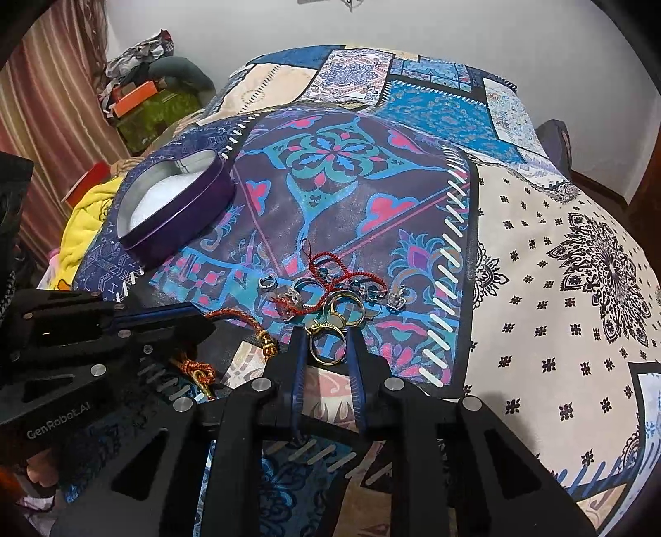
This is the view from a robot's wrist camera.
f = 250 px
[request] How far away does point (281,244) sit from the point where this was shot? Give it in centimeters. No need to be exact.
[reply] 16 cm
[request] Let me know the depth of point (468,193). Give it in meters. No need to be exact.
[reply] 0.15 m
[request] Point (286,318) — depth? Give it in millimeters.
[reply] 133 mm
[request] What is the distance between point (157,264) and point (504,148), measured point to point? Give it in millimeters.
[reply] 484 mm
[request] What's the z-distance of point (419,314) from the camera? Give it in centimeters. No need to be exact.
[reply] 13 cm
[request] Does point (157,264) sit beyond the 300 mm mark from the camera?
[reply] no
